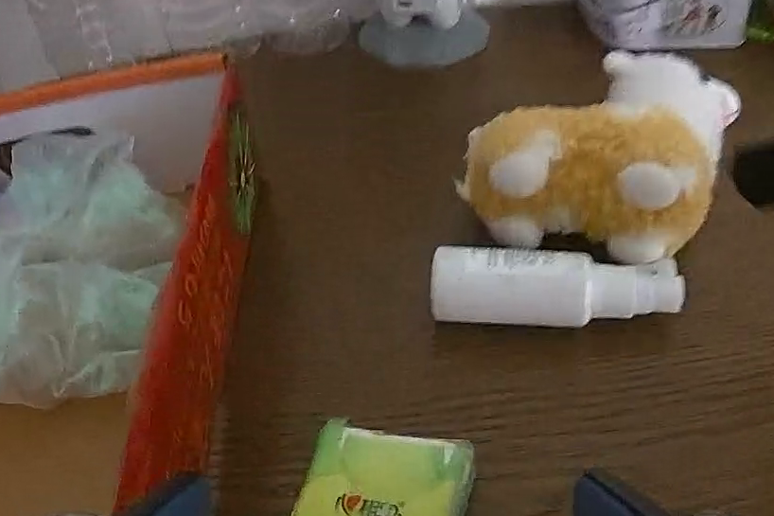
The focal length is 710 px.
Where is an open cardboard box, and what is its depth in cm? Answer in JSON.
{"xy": [184, 297], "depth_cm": 22.2}
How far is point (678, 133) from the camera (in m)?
0.263
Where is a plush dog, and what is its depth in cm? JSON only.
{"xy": [595, 169], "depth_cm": 26.6}
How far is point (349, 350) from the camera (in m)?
0.283
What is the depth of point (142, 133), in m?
0.329
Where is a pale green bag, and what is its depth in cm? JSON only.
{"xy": [51, 288], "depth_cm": 25.5}
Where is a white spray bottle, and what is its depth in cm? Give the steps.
Location: (548, 288)
Edges: (555, 327), (559, 251)
Size in pixels = sqrt((559 - 555)^2 + (327 - 251)^2) = 76 px
Actual size: about 2.9 cm
Depth = focal length * actual size / size in pixels = 710 * 2.9 / 76 = 27.1 cm
